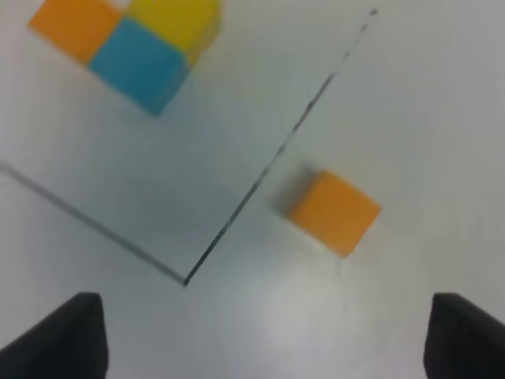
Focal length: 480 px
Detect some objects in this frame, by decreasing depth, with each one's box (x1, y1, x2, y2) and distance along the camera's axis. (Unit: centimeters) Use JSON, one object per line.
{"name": "yellow cube", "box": [126, 0, 221, 66], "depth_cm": 31.6}
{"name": "blue cube", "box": [89, 17, 189, 115], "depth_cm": 31.5}
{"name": "orange cube", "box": [28, 0, 122, 65], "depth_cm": 31.2}
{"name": "orange cube", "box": [290, 171, 380, 257], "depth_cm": 30.1}

